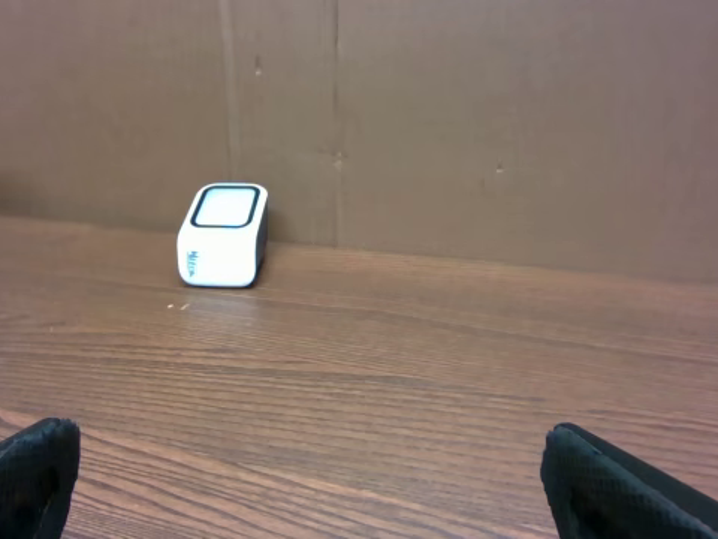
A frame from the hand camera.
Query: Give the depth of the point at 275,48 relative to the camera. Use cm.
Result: 56.0
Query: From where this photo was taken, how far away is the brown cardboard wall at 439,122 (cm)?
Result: 55.8
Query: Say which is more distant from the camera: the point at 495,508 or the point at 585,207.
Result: point at 585,207
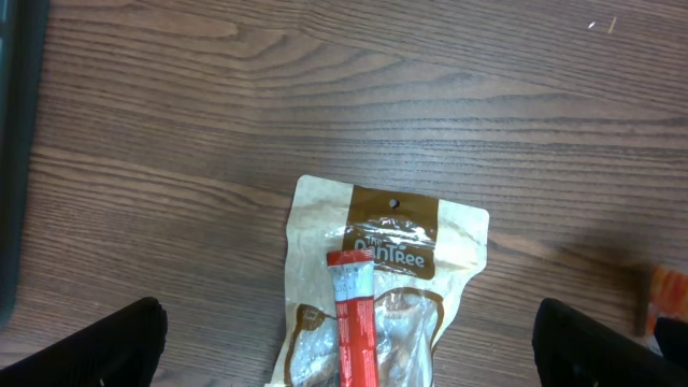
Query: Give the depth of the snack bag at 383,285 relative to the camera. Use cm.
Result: 25.7
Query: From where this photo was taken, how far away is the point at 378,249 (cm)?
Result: 25.7
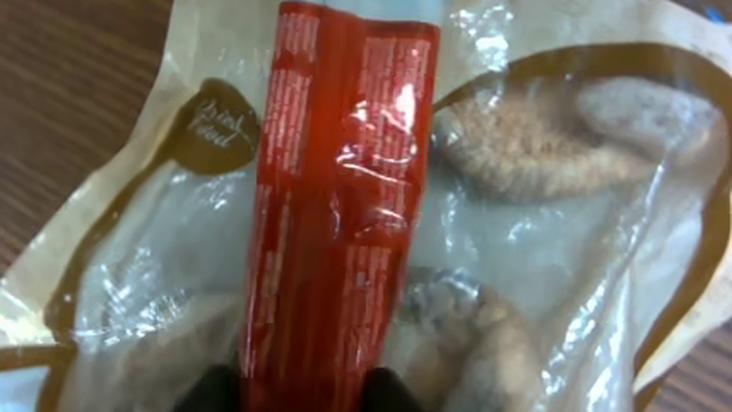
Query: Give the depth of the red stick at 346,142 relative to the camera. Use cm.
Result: 8.9
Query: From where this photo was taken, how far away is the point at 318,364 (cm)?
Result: 8.4
